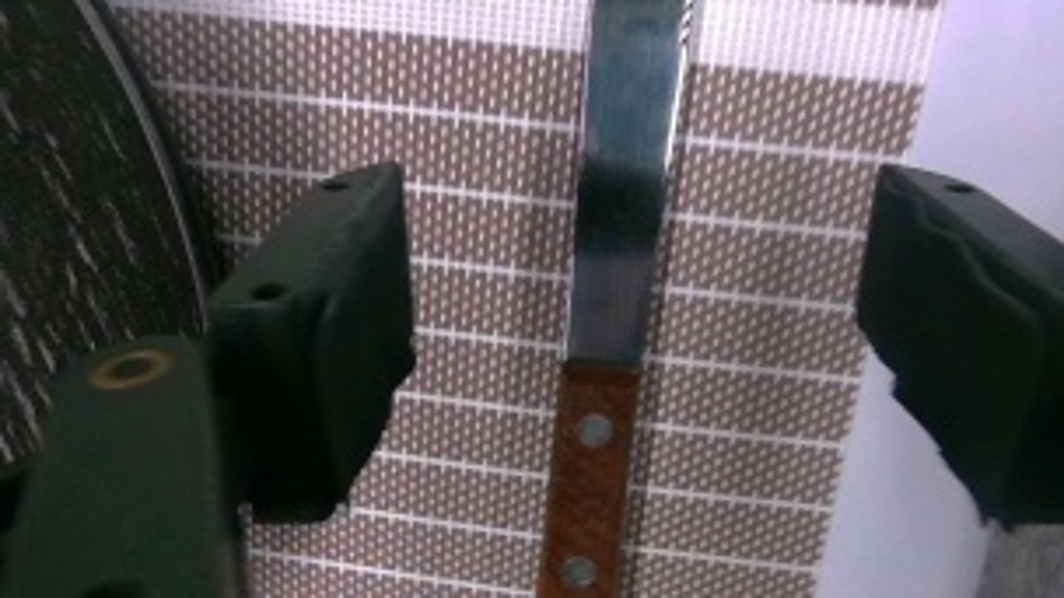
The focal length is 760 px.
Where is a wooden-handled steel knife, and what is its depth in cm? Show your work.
Position in the image: (614, 267)
Edges: (576, 244), (659, 252)
Apparent size = √((659 - 576)² + (252 - 244)²) = 83 px
True size ≈ 1.4 cm
Depth = focal length · true size / apparent size = 760 · 1.4 / 83 = 12.8 cm
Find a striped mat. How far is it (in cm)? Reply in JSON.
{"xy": [456, 40], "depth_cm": 12.1}
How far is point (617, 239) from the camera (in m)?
0.12
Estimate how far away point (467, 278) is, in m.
0.13
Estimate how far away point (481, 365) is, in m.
0.14
